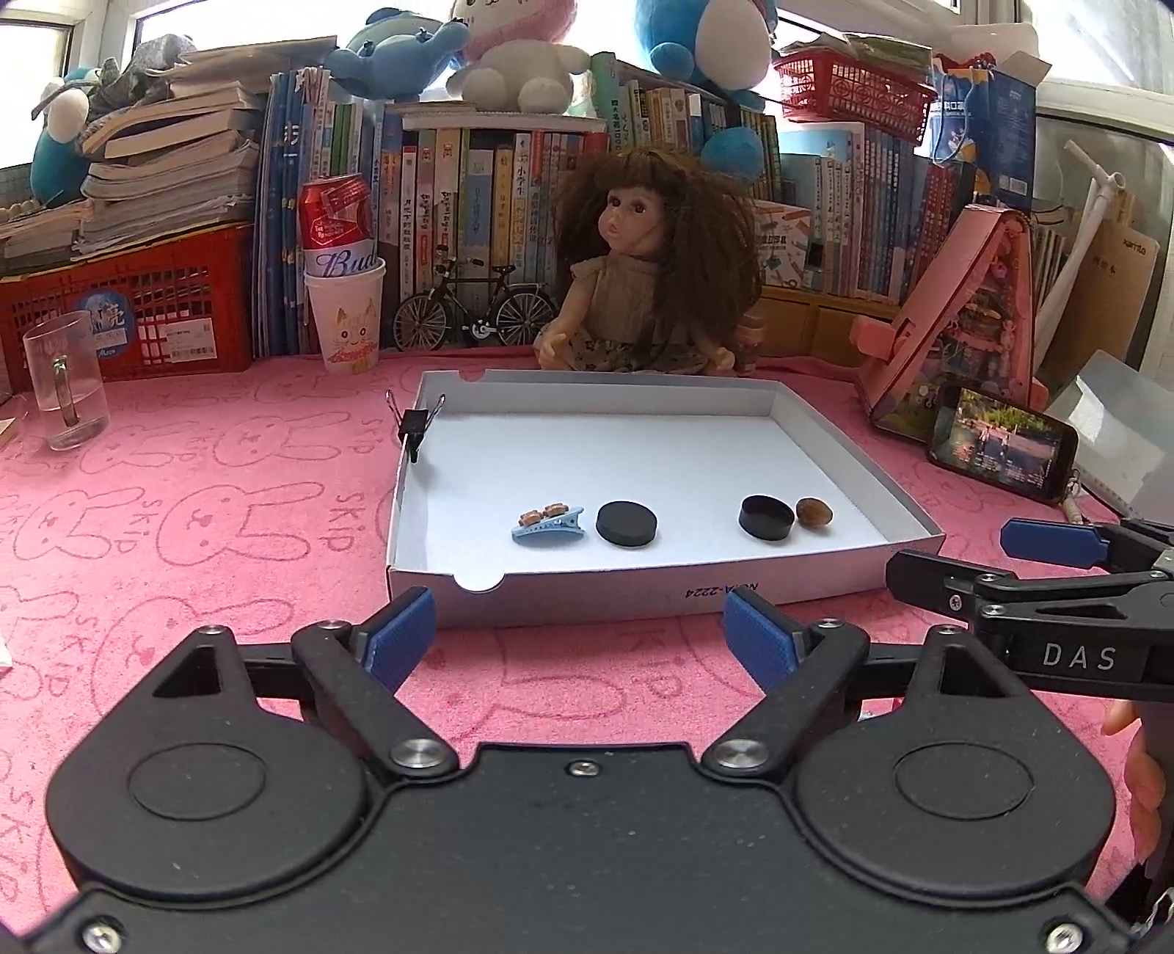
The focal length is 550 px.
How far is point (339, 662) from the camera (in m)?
0.080
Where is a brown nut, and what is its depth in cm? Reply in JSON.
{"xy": [813, 514], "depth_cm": 32.3}
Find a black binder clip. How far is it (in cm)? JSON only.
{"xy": [413, 422], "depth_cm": 32.2}
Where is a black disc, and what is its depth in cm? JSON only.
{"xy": [625, 525], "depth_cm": 29.8}
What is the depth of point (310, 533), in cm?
27.3
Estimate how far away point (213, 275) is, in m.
0.422
